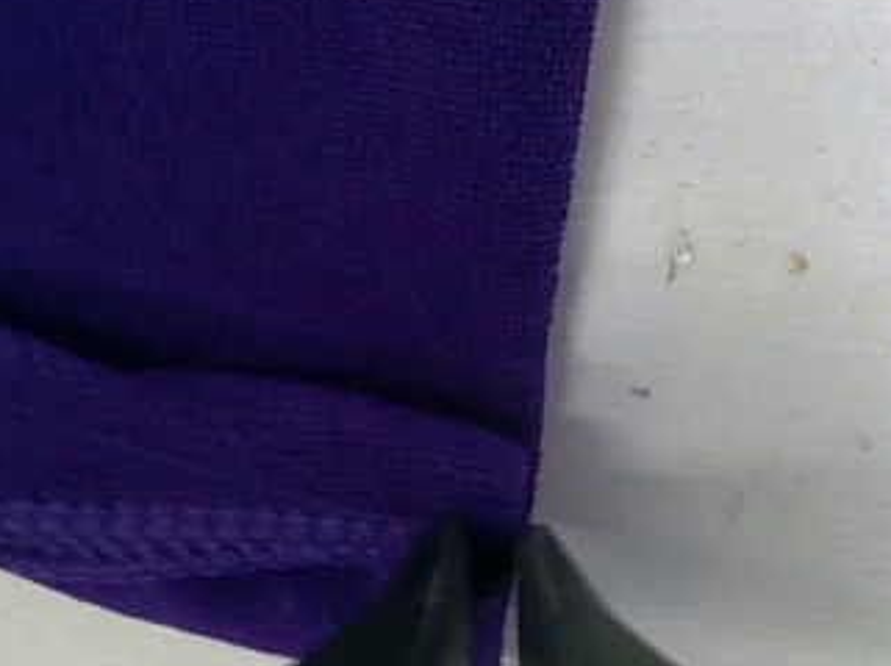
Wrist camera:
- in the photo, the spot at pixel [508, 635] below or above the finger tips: below
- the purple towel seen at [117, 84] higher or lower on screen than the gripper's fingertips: higher
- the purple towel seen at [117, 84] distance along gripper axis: 5 cm
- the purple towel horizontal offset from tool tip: left: 5 cm
